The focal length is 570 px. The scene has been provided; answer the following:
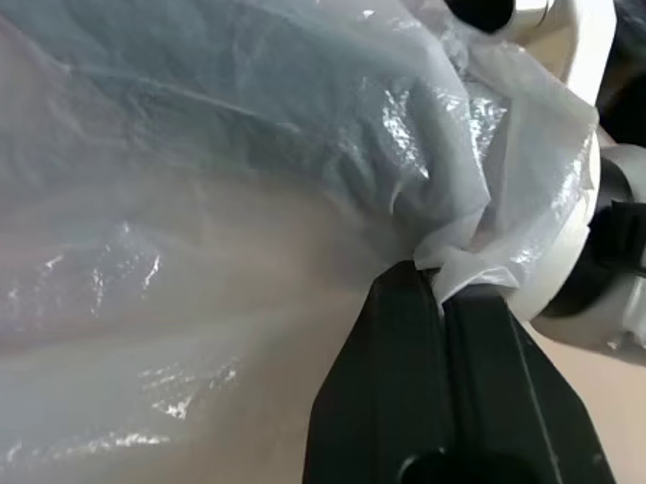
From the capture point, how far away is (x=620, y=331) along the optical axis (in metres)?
0.154

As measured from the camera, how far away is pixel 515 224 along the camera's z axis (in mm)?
88

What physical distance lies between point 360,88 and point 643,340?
0.116m

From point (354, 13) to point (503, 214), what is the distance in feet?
0.130

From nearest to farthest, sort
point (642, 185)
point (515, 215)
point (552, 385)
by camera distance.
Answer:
point (552, 385), point (515, 215), point (642, 185)

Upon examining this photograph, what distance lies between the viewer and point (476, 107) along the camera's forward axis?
0.302ft

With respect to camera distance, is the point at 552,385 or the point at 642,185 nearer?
the point at 552,385

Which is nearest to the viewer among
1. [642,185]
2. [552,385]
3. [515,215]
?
[552,385]

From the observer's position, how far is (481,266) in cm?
7.9

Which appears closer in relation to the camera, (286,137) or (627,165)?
(286,137)

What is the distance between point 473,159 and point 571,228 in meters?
0.023

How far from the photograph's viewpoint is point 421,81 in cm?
9.0

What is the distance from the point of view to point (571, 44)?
0.137m

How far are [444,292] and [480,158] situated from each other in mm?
27

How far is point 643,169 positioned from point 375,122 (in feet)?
0.352

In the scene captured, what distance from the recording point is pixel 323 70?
0.090 metres

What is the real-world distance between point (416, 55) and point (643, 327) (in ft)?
0.364

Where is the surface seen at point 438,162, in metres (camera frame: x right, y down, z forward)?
(0.018, -0.013, 0.090)

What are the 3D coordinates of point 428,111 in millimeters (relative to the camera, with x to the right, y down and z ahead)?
(17, -21, 90)

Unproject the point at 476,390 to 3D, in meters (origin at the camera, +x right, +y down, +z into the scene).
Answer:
(0.017, 0.016, 0.062)

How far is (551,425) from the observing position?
60 mm

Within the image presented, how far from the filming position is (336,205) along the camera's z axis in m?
0.096
